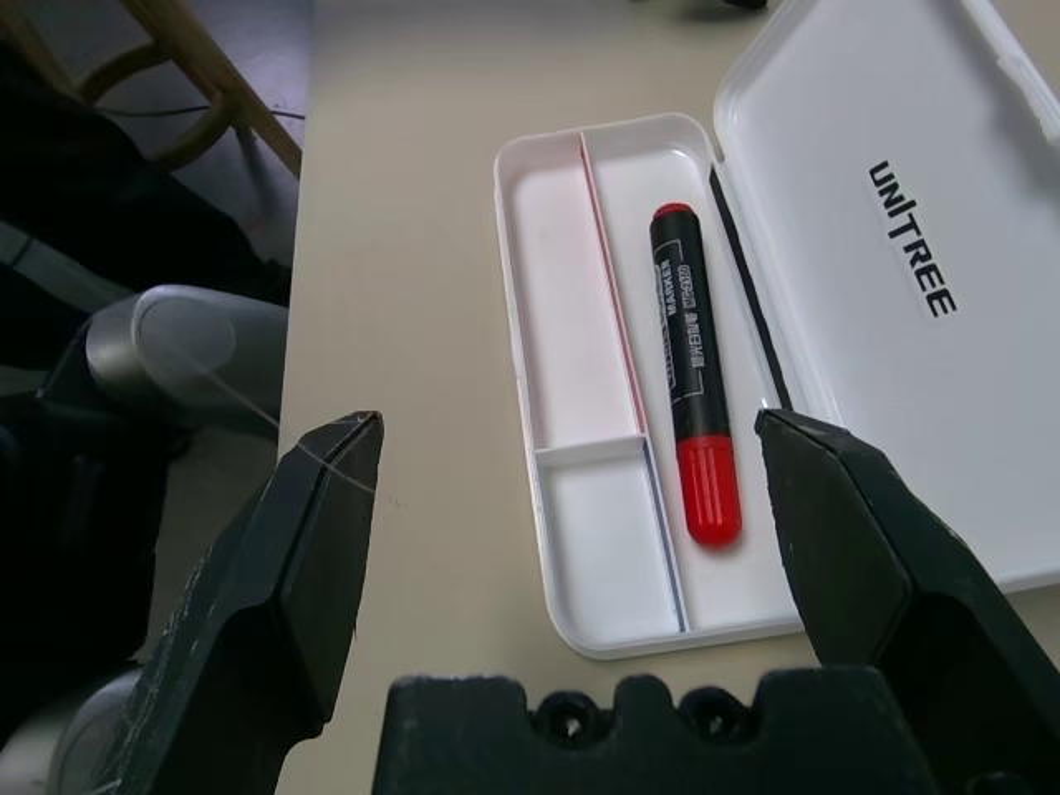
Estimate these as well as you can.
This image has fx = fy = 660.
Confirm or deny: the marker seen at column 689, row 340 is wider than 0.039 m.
No
